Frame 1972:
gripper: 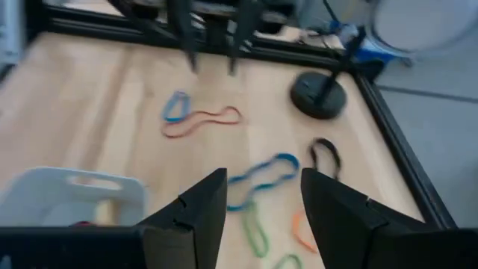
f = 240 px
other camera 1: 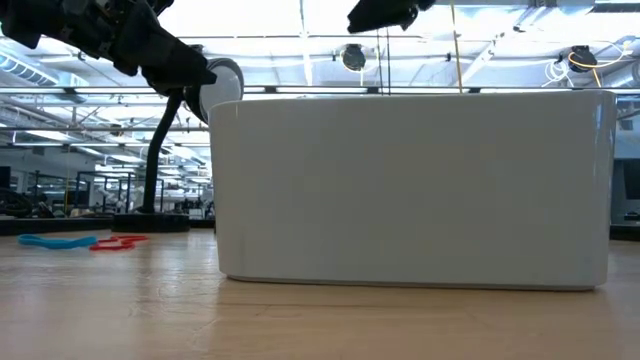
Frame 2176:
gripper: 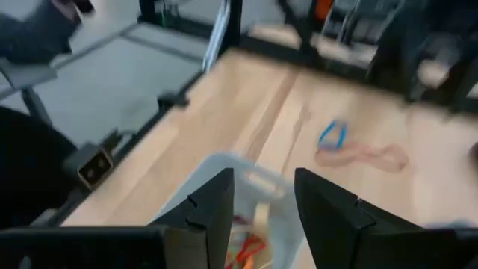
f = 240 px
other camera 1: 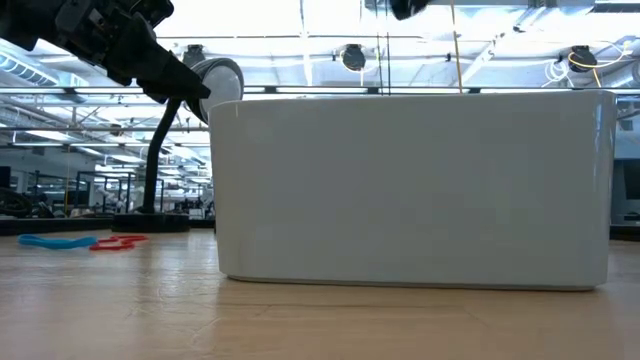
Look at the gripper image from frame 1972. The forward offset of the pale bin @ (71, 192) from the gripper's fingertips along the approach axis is 15.6 cm.
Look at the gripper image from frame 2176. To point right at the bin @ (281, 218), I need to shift 4.1 cm to the right and 15.0 cm down.
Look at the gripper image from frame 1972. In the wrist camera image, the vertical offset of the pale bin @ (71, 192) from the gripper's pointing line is 11.3 cm down.
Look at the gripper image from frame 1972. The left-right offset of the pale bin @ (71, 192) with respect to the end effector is 21.7 cm to the left.
